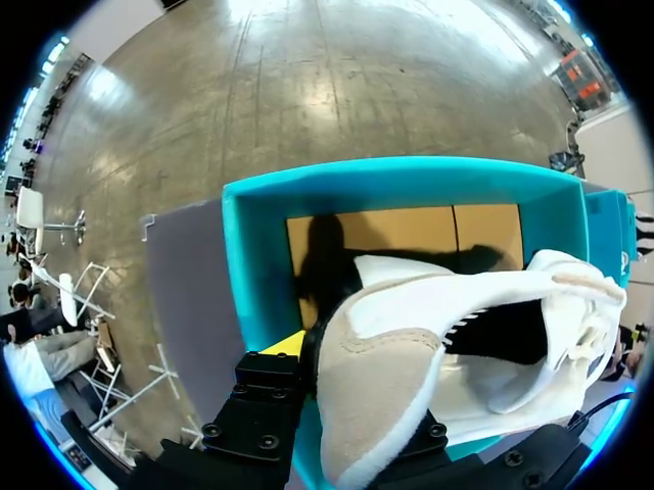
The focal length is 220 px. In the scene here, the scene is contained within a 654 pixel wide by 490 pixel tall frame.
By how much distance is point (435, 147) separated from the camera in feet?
3.349

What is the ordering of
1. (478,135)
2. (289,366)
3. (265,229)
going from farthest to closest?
(478,135)
(265,229)
(289,366)

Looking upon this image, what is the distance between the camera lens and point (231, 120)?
1.044 meters

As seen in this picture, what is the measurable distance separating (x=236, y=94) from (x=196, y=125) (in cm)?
32.6

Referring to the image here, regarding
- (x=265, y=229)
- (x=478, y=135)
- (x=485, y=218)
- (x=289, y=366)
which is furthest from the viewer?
(x=478, y=135)

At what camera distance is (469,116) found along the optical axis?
101.5cm

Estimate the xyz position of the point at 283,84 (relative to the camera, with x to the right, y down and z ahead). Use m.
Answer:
(-0.262, -1.029, 1.036)

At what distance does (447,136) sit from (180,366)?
1.511 metres

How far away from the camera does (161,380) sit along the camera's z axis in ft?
3.525

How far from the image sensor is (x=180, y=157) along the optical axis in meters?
1.055

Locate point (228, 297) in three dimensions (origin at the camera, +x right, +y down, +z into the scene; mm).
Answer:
(-126, 62, 256)

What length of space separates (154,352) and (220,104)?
1.790 m

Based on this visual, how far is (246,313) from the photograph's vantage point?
0.372ft

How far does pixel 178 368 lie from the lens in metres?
0.261

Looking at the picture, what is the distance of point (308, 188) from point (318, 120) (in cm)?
112.4

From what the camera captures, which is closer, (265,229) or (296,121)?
(265,229)

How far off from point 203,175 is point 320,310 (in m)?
1.177

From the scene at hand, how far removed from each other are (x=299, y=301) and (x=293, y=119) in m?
1.121

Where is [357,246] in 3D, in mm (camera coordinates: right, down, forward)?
(36, -4, 246)

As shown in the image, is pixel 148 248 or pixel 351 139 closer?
pixel 148 248

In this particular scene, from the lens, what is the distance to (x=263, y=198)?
0.133 m

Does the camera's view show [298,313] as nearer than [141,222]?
Yes

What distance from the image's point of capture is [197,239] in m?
0.257
